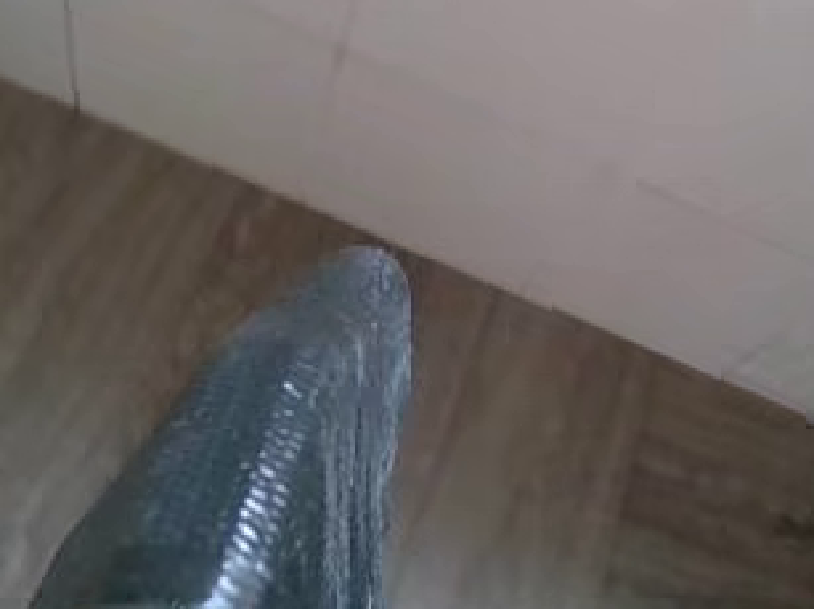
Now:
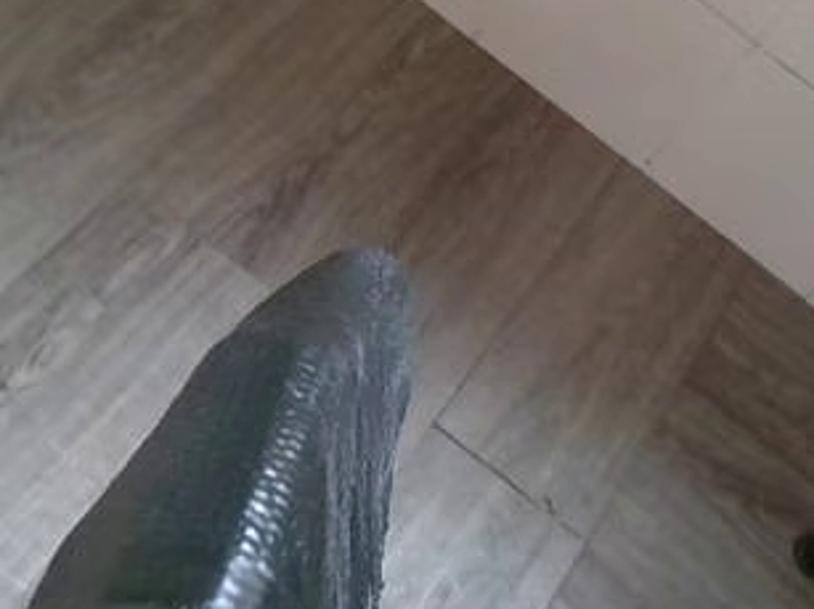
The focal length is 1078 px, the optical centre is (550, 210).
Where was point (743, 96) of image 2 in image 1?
[609, 217]
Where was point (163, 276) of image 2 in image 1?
[17, 604]
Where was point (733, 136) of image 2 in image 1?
[607, 253]
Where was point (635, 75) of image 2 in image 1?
[487, 212]
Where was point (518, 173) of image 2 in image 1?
hidden
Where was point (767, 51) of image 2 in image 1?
[624, 174]
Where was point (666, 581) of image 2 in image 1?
out of view
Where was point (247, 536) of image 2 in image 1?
on the gripper
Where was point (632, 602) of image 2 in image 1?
out of view
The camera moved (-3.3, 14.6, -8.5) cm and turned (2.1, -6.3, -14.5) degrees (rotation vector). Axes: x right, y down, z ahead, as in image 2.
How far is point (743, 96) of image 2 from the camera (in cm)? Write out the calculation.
Same point in image 1: (609, 217)
Lens distortion: small
With the camera's turn undone = (609, 217) rotated by (-2.1, 6.3, 14.5) degrees = (719, 286)
Shift in y = 286 − 96 = 190 px
Pixels from centre = 286 − 210 = 76 px
Depth = (focal length × move down − pixels from centre × move ahead) ÷ shift = (1078 × 14.6 − 76 × (-8.5)) ÷ 190 = (15738.8 − (-646)) ÷ 190 = 16384.8 ÷ 190 = 86.2 cm
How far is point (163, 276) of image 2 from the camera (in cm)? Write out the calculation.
Same point in image 1: (17, 604)
Lens distortion: small
With the camera's turn undone = (17, 604) rotated by (-2.1, 6.3, 14.5) degrees = (70, 501)
Shift in y = 501 − 276 = 225 px
Pixels from centre = 501 − 210 = 291 px
Depth = (focal length × move down − pixels from centre × move ahead) ÷ shift = (1078 × 14.6 − 291 × (-8.5)) ÷ 225 = (15738.8 − (-2473.5)) ÷ 225 = 18212.3 ÷ 225 = 80.9 cm
